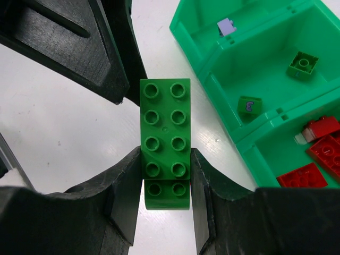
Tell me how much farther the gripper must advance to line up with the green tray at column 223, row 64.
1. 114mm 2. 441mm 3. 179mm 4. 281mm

3. 179mm

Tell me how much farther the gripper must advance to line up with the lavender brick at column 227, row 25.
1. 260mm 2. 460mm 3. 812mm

1. 260mm

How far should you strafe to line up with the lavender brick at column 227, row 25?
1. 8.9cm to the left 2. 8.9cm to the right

2. 8.9cm to the right

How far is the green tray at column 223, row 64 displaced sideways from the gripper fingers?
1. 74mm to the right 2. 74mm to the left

1. 74mm to the right

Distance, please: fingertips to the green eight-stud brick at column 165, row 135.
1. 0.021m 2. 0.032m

1. 0.021m

